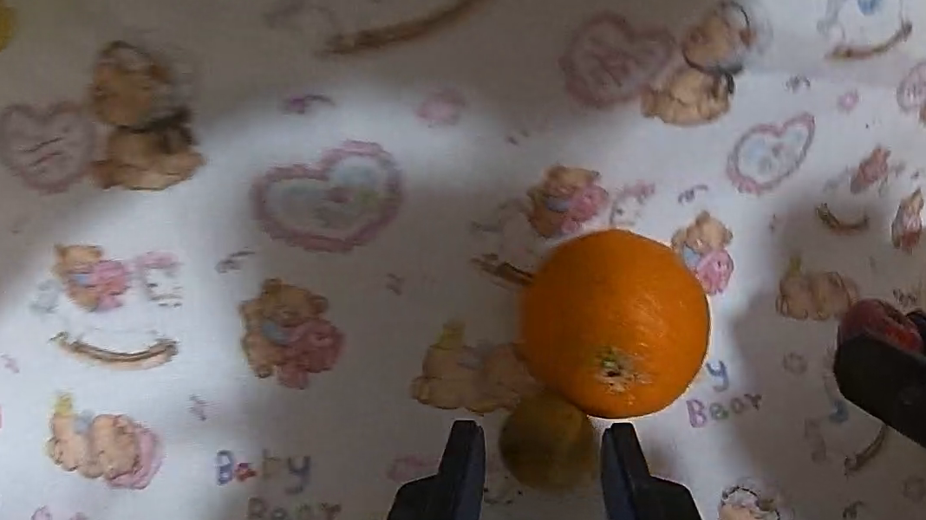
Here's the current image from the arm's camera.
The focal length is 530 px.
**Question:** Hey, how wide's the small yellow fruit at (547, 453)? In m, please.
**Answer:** around 0.026 m

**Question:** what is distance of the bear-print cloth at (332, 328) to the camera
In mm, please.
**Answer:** around 142 mm

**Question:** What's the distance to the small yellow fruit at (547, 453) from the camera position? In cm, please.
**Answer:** around 12.7 cm

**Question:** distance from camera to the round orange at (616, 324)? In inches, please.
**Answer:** around 5.0 in

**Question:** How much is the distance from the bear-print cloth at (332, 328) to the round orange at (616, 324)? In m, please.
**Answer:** around 0.078 m

